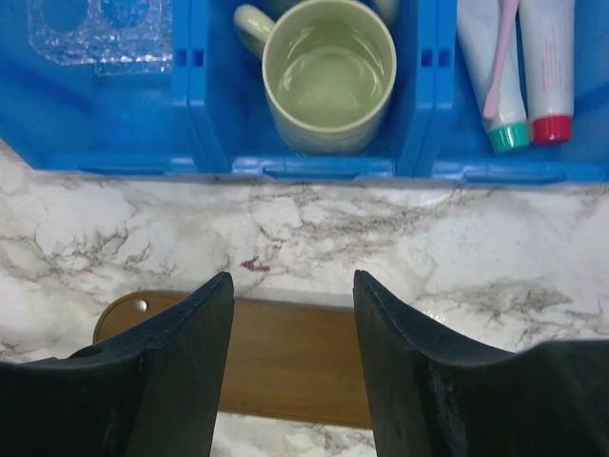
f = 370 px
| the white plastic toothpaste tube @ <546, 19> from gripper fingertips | 315 mm |
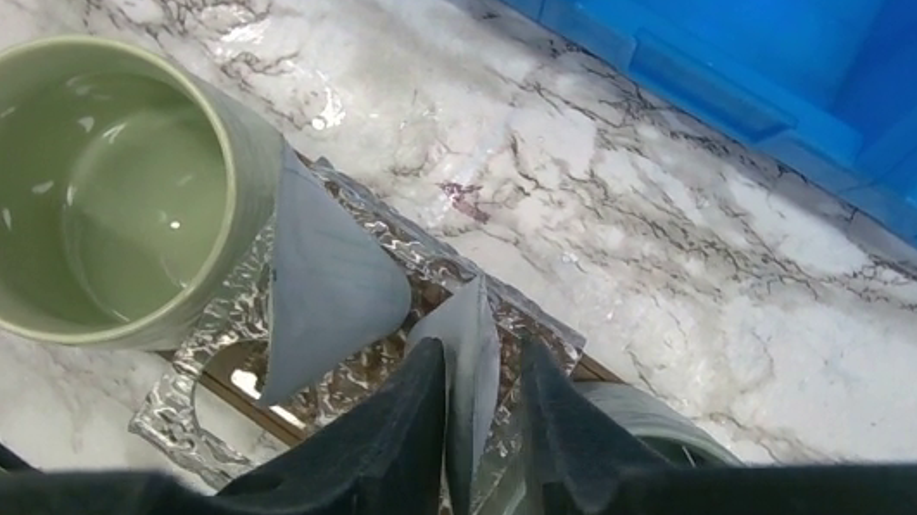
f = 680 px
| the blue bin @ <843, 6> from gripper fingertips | 287 mm |
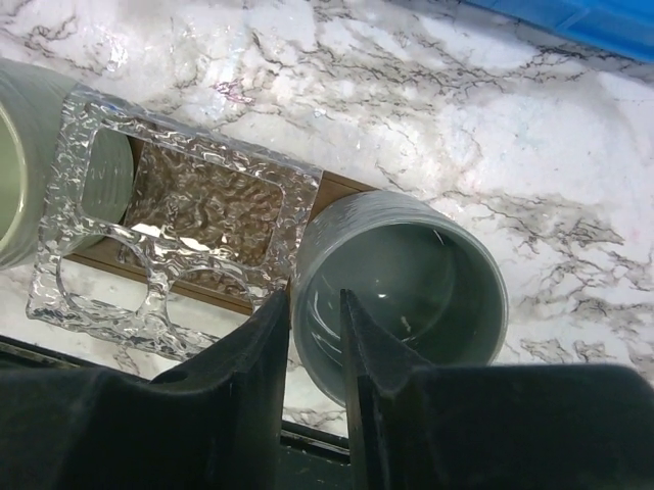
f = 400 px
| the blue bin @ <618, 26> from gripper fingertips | 221 mm |
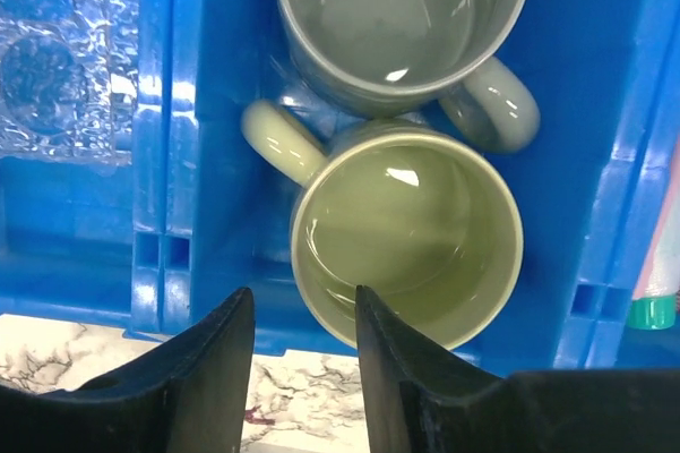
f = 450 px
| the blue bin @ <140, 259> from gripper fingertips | 58 mm |
